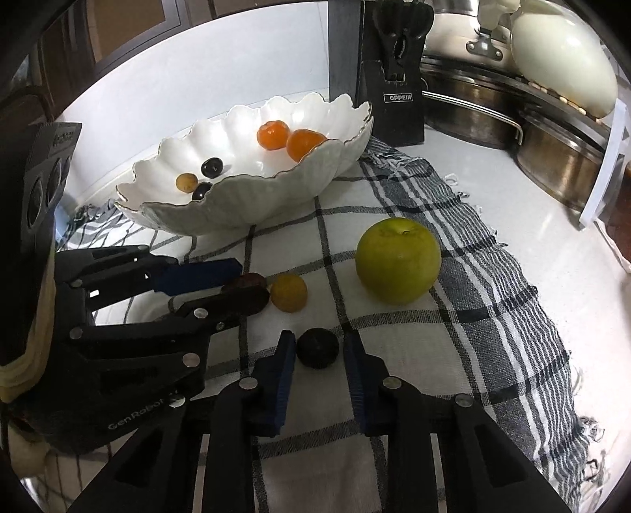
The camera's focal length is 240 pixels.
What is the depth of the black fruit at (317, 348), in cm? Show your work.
Real span ≈ 2.2 cm
Edges: (317, 327), (317, 369)
Span in the image = 369 - 327 = 42 px
Distance = focal length × real span / span in the image = 240 × 2.2 / 42 = 12.6 cm
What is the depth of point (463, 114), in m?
0.257
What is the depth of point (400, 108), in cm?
23.9
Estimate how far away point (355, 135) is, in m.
0.208
